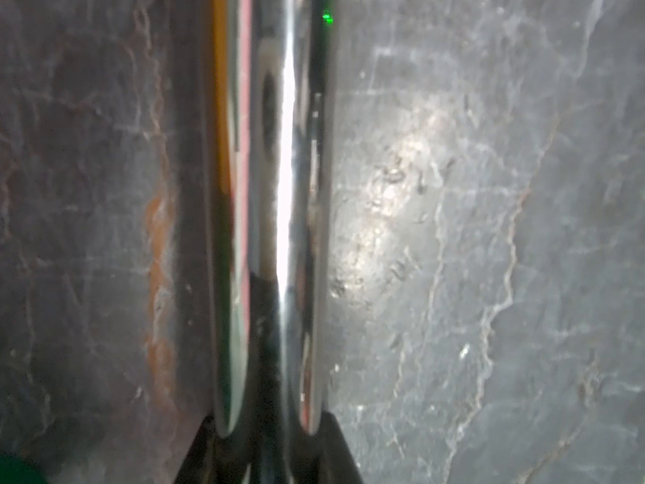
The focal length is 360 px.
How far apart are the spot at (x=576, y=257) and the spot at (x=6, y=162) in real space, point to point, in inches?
Approx. 5.3 inches

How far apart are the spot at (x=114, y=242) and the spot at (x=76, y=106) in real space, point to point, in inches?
Approx. 1.1 inches

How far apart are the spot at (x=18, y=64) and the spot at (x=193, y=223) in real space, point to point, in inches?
Approx. 1.7 inches

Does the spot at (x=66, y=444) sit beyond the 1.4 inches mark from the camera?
Yes

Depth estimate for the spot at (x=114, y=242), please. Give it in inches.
Approx. 2.9 inches

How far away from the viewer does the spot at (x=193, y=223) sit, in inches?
Approx. 3.1 inches

